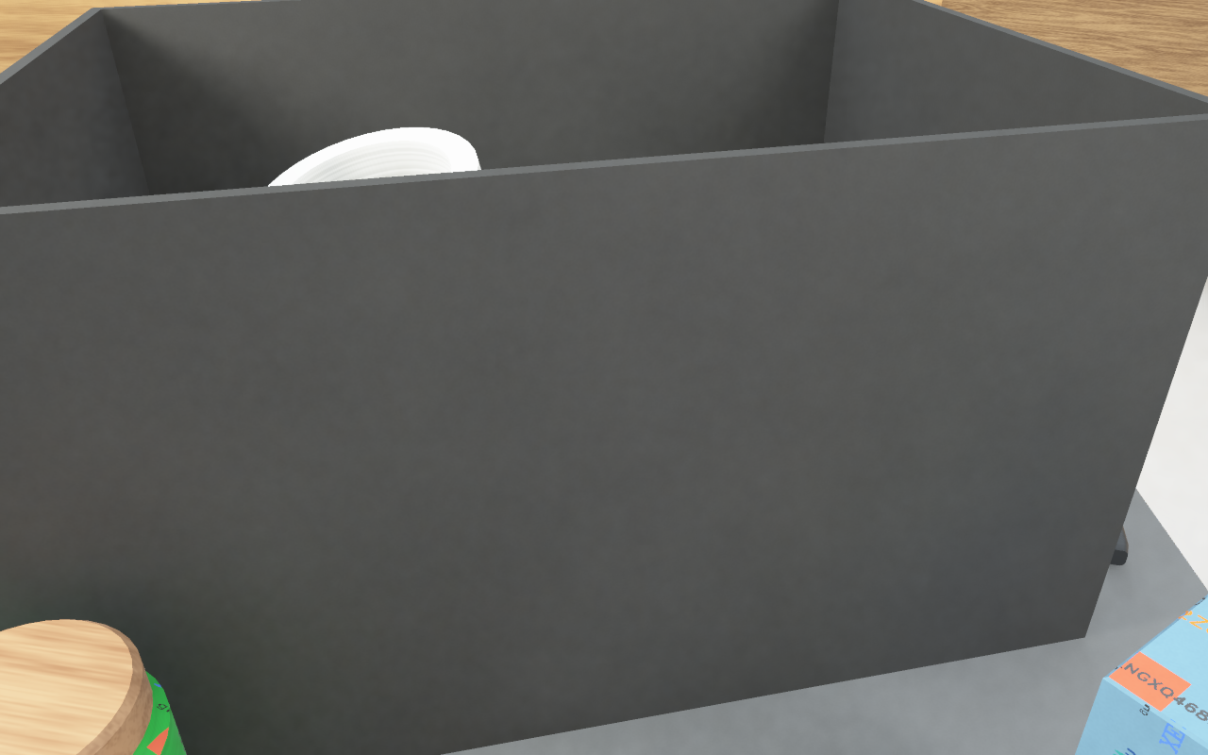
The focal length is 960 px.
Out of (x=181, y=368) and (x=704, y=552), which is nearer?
(x=181, y=368)

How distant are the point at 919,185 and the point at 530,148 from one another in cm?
31.2

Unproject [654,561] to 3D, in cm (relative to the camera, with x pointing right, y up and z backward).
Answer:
(1.7, -6.3, -33.1)

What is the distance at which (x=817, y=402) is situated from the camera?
311mm

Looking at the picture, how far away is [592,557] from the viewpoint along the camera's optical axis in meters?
0.32

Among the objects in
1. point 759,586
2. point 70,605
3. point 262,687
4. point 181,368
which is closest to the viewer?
point 181,368

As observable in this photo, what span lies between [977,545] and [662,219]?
0.19 metres

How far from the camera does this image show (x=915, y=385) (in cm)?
31.6

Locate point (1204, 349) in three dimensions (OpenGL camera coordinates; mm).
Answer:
(1575, 73, -2516)

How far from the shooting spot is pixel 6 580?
28.1 cm

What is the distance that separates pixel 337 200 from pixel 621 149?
1.110 feet

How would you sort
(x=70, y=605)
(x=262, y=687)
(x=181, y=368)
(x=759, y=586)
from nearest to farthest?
(x=181, y=368) < (x=70, y=605) < (x=262, y=687) < (x=759, y=586)

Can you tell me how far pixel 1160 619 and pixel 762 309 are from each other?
0.26 metres

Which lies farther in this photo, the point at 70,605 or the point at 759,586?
the point at 759,586

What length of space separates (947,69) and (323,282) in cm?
32.4

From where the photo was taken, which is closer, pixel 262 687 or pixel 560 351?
pixel 560 351

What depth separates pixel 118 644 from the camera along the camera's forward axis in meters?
0.26

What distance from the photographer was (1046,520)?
0.36 meters

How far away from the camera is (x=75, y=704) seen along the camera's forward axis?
244mm

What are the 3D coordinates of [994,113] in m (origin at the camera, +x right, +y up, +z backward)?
(0.169, 0.114, -0.415)

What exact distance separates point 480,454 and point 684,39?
0.34 metres

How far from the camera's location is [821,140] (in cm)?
58.6

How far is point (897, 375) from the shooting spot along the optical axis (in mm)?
313
